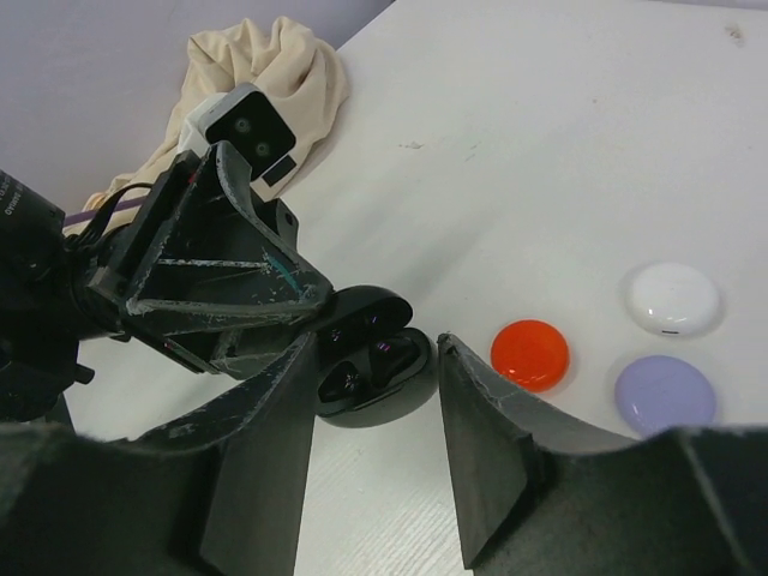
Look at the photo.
> Pushed sideways the long way to the frame's border, which border does the lilac disc at x=664, y=393 hit, right or left?
Left
> If you were moving the red disc at x=531, y=354 instead, would you move it right or left, as the camera sees it, to put it dead centre?
Left
> In a top-to-bottom list of what's in the photo, would the white disc at x=672, y=298 be placed after the lilac disc at x=664, y=393?
No
> Is pulling the lilac disc at x=664, y=393 to the right in the photo a way to move it away from the red disc at x=531, y=354?
Yes
